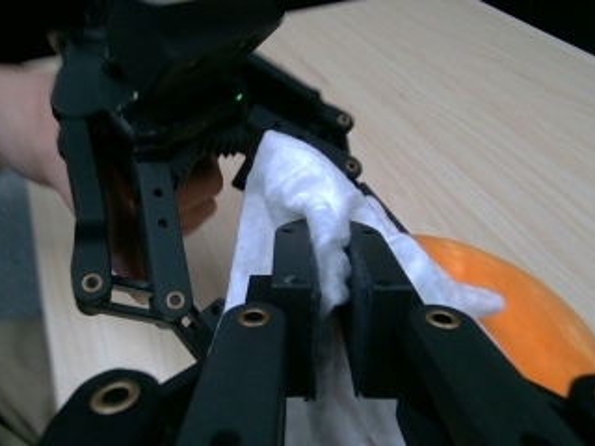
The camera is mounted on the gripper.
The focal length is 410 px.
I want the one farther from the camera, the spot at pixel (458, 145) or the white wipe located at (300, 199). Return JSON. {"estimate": "spot at pixel (458, 145)"}
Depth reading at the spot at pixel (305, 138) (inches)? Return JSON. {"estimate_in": 6.4}
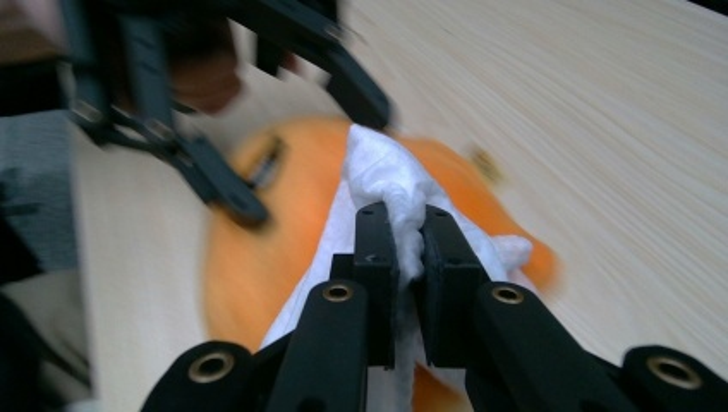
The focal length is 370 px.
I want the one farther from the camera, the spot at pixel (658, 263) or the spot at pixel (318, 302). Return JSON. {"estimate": "spot at pixel (658, 263)"}
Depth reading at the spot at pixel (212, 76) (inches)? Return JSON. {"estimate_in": 7.4}
